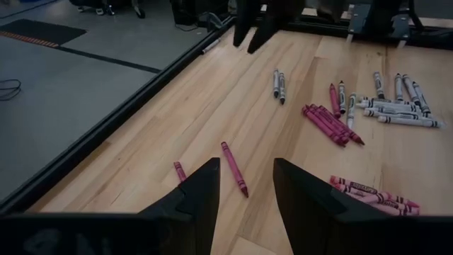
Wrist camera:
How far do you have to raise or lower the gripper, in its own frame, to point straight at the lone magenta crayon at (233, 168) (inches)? down by 3.7
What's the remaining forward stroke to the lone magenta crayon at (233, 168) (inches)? 6.7
